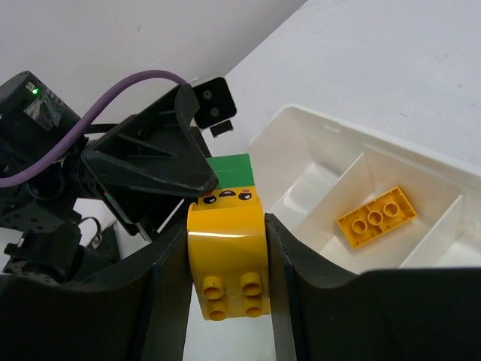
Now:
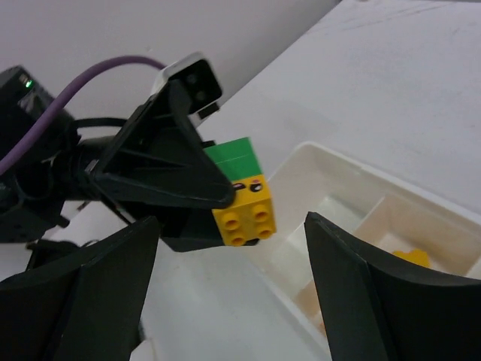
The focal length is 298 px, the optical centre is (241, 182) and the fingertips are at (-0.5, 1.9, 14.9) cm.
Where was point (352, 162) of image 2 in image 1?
[331, 119]
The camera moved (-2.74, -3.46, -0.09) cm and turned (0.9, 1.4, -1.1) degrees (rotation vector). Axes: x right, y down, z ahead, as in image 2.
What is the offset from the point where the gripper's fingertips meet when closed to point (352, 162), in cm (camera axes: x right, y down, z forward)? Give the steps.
In image 1: (331, 119)
Lens distortion: small
With the camera's turn undone = (331, 119) rotated by (-0.9, -1.4, 1.1) degrees = (324, 126)
Disparity in y = 126 − 162 = -36 px
Pixels from centre = 126 − 182 = -56 px
Depth = (focal length × move down − pixels from centre × move ahead) ÷ disparity = (298 × (-3.46) − (-56) × (-0.09)) ÷ (-36) = (-1031.08 − 5.04) ÷ (-36) = -1036.12 ÷ (-36) = 28.8 cm
Right of the camera = (x − centre x) × depth ÷ focal length = (352 − 241) × 28.8 ÷ 298 = 10.7 cm
Down from the camera = (y − centre y) × depth ÷ focal length = (162 − 182) × 28.8 ÷ 298 = -1.9 cm
From the fingertips = (right, down, depth) − fingertips = (10.7, -1.9, 28.8) − (-0.5, 1.9, 14.9) = (11.2, -3.8, 13.9) cm
Between the fingers? no
